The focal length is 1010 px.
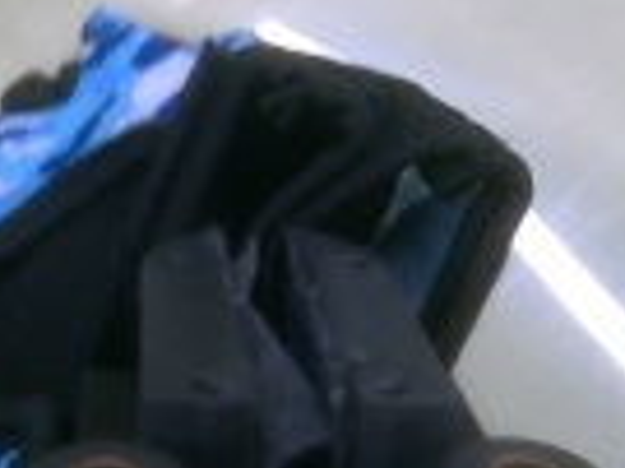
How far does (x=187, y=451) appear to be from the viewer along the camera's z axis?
0.072m

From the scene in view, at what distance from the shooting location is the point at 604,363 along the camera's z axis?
16.7cm

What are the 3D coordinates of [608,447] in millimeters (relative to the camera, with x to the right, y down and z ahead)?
(45, 33, 162)

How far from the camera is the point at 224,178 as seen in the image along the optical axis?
0.307ft

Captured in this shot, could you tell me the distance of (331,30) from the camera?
199 millimetres

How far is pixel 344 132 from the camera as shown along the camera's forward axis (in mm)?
93

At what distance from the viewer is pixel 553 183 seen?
0.592 feet

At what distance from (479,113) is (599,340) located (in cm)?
4.6

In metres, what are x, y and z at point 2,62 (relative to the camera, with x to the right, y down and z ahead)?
(-0.067, -0.037, 0.209)

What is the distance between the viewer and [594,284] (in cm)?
17.2

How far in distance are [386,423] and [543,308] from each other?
0.341ft

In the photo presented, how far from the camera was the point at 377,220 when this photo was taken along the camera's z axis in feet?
0.308

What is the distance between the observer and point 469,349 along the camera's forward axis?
17.1cm

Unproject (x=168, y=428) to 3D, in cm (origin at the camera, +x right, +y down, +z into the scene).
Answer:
(-1.0, 1.4, 7.2)
